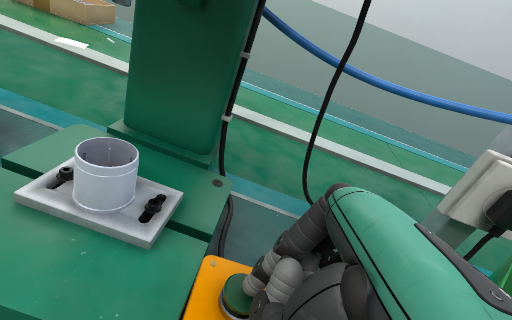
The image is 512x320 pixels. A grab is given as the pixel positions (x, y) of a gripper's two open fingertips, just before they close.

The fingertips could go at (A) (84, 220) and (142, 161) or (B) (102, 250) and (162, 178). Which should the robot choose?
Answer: A

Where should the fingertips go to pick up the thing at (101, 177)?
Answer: [[40, 174], [163, 178]]

